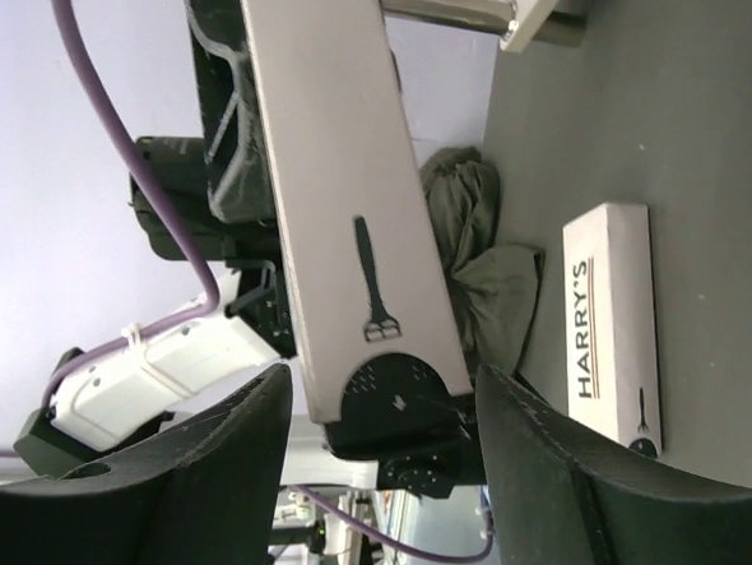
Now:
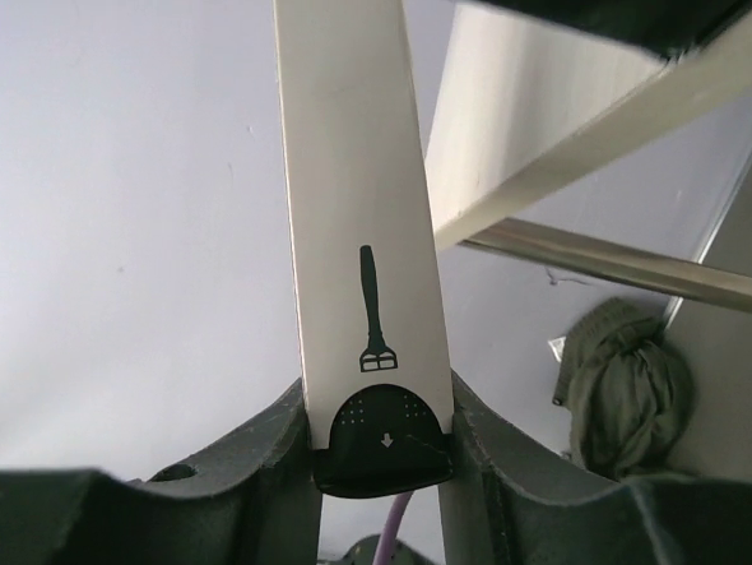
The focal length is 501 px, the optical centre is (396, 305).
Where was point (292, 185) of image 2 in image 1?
moved
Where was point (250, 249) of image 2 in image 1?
[95, 144]
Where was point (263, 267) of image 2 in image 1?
[111, 161]
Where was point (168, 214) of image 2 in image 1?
[7, 118]
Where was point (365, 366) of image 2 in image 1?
moved
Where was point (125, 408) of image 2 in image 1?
[3, 334]
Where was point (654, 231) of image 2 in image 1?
[459, 78]
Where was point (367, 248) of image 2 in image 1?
moved
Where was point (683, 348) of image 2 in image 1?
[491, 156]
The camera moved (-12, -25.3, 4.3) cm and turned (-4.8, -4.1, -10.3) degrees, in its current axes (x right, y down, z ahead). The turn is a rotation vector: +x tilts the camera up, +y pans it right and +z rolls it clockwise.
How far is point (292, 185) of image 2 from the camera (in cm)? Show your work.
Same point in image 1: it moved, so can't triangulate
Estimated depth ≈ 11.8 cm
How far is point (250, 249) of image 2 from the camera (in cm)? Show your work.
Same point in image 1: (95, 144)
Lens distortion: small
With the camera's turn undone = (95, 144) rotated by (4.8, 4.1, 10.3) degrees = (169, 55)
Shift in y = 55 - 249 = -194 px
Pixels from centre = 55 - 305 = -250 px
Depth = (focal length * move down - pixels from centre * move ahead) / shift = (501 * (-25.3) - (-250) * 4.3) / (-194) = (-12675.3 - (-1075)) / (-194) = -11600.3 / (-194) = 59.8 cm
